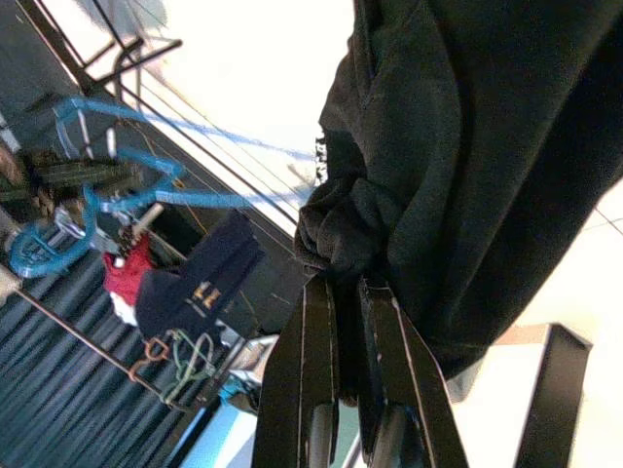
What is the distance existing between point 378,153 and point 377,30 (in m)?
0.037

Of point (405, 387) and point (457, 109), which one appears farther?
point (457, 109)

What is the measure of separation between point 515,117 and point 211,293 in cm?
119.5

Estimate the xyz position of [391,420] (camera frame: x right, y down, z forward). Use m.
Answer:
(0.013, 0.031, 0.065)

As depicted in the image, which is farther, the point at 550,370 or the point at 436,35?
the point at 550,370

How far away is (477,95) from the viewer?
0.316 ft

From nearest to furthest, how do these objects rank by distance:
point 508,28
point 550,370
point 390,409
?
1. point 390,409
2. point 508,28
3. point 550,370

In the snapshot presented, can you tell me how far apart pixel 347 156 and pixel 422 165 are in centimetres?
3.3

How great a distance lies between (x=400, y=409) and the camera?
65 millimetres

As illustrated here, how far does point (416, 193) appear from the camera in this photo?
9.9cm

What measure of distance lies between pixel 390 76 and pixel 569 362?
1.142 m

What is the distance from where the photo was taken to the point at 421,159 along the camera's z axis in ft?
0.333

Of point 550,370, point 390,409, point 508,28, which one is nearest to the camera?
point 390,409

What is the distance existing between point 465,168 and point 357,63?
0.143ft

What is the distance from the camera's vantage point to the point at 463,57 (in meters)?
0.096

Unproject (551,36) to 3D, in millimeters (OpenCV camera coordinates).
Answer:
(54, -44, 90)

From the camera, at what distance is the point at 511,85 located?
0.093 metres

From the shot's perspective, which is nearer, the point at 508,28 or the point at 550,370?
the point at 508,28

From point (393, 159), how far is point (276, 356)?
57 millimetres

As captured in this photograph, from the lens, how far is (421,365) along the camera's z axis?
0.071m

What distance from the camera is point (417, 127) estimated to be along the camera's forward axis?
0.327 feet

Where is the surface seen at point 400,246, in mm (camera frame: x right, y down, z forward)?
(21, 3, 97)

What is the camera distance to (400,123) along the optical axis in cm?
10.0
